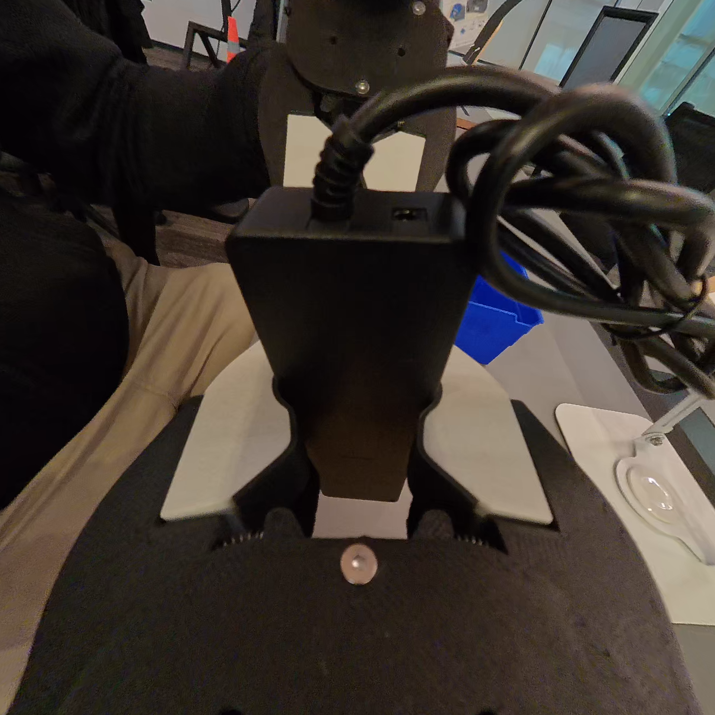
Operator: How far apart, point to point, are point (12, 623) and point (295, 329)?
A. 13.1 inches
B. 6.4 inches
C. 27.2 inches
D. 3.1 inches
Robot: A
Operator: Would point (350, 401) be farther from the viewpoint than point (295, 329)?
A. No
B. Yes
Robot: B
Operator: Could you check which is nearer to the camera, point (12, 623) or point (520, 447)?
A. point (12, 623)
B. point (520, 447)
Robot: B
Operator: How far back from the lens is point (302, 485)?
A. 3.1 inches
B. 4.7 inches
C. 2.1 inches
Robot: A
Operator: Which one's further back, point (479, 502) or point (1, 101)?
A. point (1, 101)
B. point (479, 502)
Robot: A
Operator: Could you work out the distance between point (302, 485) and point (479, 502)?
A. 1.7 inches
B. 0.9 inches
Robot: A
